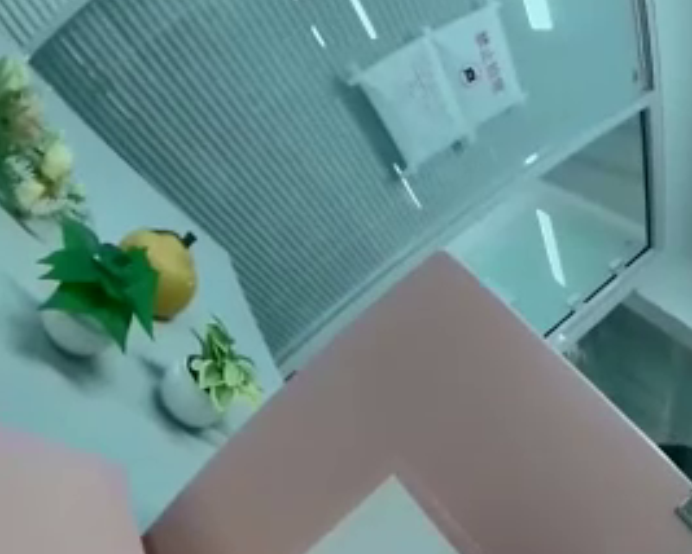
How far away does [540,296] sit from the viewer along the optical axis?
2.036 m

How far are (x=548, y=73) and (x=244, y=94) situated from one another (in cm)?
94.8

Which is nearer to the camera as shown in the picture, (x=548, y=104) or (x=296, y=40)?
(x=296, y=40)

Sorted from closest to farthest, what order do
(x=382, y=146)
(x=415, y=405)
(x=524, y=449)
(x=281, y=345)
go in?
(x=524, y=449) → (x=415, y=405) → (x=382, y=146) → (x=281, y=345)

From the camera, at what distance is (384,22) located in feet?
3.413

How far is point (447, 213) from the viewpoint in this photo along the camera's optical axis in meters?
1.366

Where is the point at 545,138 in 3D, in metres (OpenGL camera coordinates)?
(0.680, 0.547, -1.327)

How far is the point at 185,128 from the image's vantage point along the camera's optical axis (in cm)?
103.2

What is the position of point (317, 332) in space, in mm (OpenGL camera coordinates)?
(-100, -185, -1390)

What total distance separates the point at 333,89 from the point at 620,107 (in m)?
1.149

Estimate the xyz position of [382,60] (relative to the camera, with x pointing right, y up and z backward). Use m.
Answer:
(0.063, 0.590, -1.080)

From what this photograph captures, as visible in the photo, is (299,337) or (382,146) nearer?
(382,146)

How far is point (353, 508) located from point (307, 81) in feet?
3.641

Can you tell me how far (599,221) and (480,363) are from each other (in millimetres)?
2153

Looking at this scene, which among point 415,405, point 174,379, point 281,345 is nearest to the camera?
point 415,405

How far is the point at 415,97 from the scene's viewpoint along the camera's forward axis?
1143 mm

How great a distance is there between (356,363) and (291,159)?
105.6cm

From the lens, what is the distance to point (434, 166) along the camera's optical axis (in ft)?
4.180

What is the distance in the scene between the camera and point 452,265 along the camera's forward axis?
0.560 feet

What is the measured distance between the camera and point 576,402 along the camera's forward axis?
0.378 ft

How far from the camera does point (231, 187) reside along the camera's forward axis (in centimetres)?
113.6

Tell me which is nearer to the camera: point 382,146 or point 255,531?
point 255,531

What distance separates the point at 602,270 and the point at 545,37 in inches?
52.87
